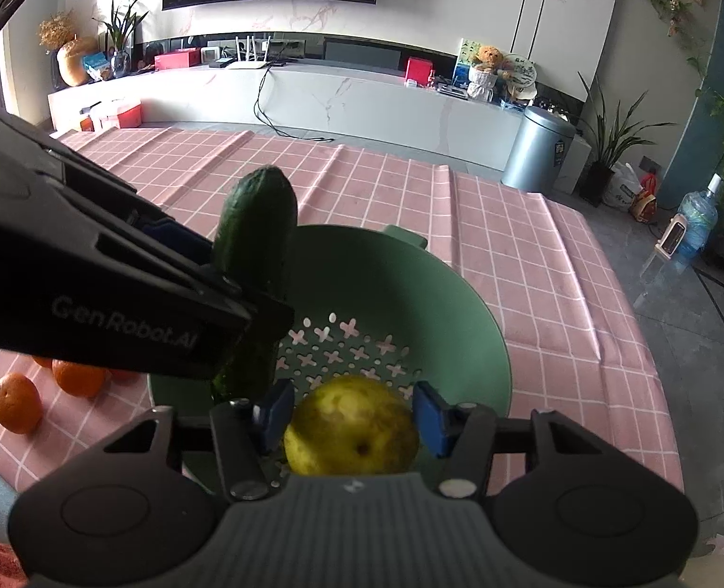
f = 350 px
How far is the yellow round fruit near (351, 434) to the spot at pixel (573, 123)? Answer in cm.
Around 207.4 cm.
How far is the pink checked cloth near (526, 267) to the cucumber near (261, 220)? Answer in cm.
Around 34.6 cm.
How far is the spot at pixel (392, 50) to the spot at pixel (540, 75)? Answer in cm.
Around 79.4 cm.
How far is the spot at pixel (570, 68) to the spot at pixel (578, 291)? Answer in cm.
Around 175.5 cm.
How far is the spot at pixel (507, 86) to the spot at pixel (398, 285)? Answer in cm.
Around 173.1 cm.
What's nearer the camera in this picture, the yellow round fruit near (351, 434) or the spot at pixel (573, 123)?
The yellow round fruit near (351, 434).
How far does the spot at pixel (392, 50) lie from the point of view of this shot? Answer in cm.
Around 153.8 cm.
